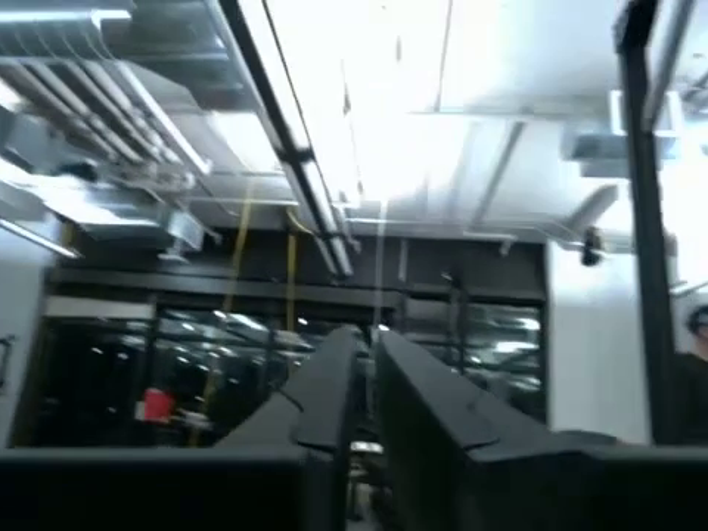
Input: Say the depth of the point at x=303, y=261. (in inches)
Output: About 202.7 in.
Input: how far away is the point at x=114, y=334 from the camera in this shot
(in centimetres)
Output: About 518.3 cm.
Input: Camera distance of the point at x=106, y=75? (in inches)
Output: About 115.6 in.
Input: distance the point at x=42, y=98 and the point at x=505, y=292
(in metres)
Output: About 4.217 m.
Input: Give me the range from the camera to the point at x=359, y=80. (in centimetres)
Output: About 278.1 cm.
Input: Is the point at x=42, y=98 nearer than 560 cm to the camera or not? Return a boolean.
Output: True
